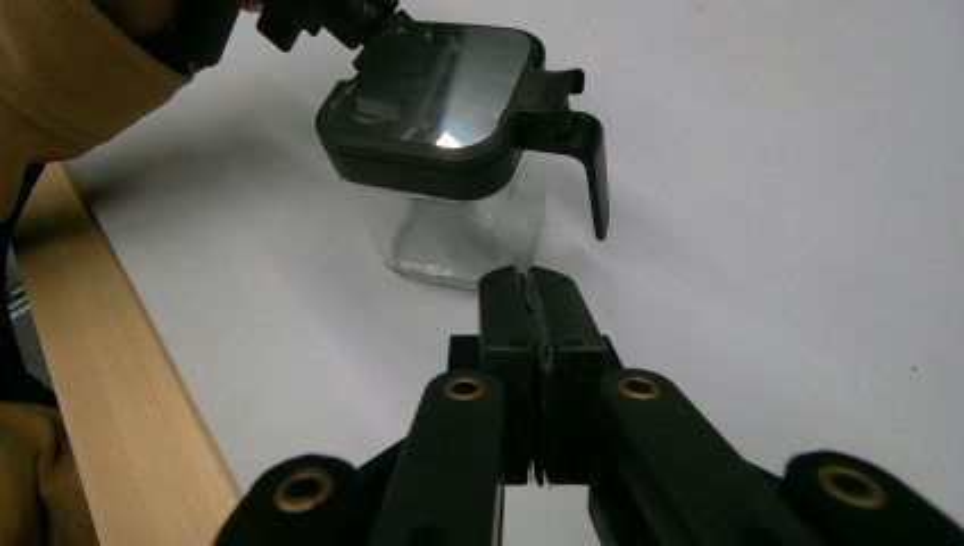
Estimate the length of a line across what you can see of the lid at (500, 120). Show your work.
Actual size: about 10.0 cm
Endpoints: (339, 84), (601, 143)
Apparent size = sqrt((601 - 339)^2 + (143 - 84)^2) = 269 px
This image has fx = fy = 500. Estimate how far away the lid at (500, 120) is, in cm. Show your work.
Depth = focal length * actual size / apparent size = 500 * 10.0 / 269 = 18.6 cm
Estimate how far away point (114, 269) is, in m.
0.270
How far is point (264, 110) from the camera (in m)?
0.328
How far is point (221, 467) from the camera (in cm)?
20.3
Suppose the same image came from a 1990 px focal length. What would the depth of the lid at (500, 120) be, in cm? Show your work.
Depth = focal length * actual size / apparent size = 1990 * 10.0 / 269 = 74.0 cm
